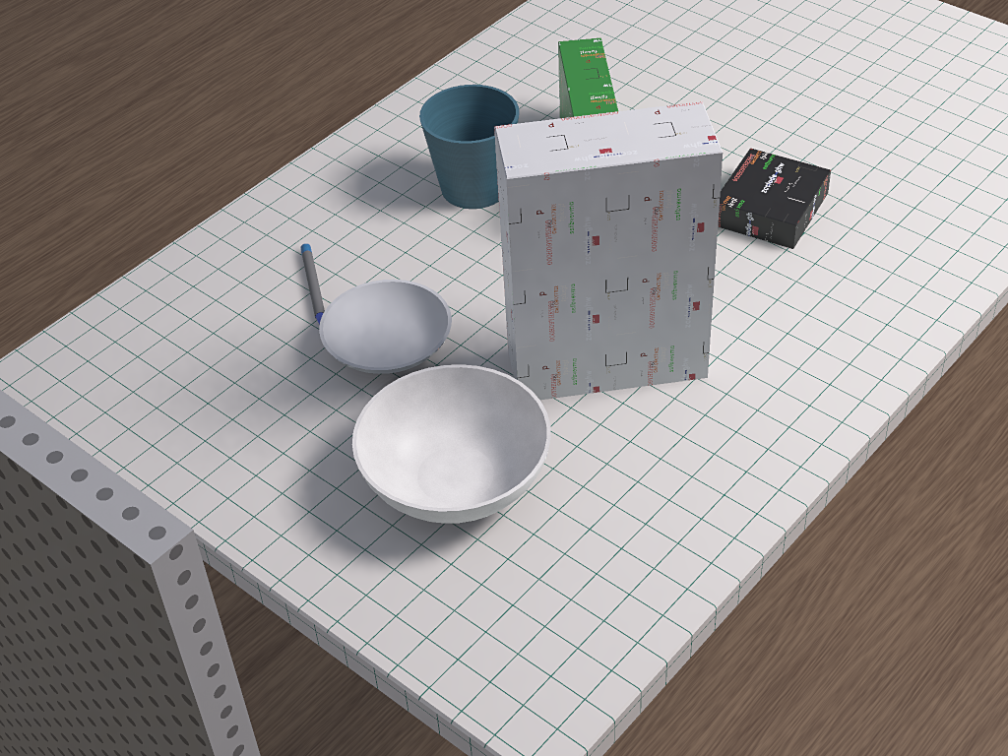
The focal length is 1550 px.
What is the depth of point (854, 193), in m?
1.385
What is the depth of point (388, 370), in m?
1.221
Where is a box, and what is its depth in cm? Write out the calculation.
Position in the image: (609, 247)
Opposite edges: (502, 258), (716, 244)
Span in pixels = √((716 - 502)² + (258 - 244)²) = 214 px
Actual span ≈ 15.7 cm
Distance from the camera = focal length × actual span / span in pixels = 1550 × 15.7 / 214 = 113.7 cm
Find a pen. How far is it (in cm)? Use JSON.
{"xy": [312, 282], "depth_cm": 132.1}
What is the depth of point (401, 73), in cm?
319.1
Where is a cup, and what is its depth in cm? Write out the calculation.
Position in the image: (467, 159)
Opposite edges: (448, 201), (476, 84)
Span in pixels = √((476 - 448)² + (201 - 84)²) = 120 px
Actual span ≈ 10.8 cm
Distance from the camera = focal length × actual span / span in pixels = 1550 × 10.8 / 120 = 139.5 cm
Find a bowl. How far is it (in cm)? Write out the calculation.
Position in the image: (385, 326)
Opposite edges: (320, 326), (450, 326)
Span in pixels = 450 - 320 = 130 px
Actual span ≈ 10.6 cm
Distance from the camera = focal length × actual span / span in pixels = 1550 × 10.6 / 130 = 126.4 cm
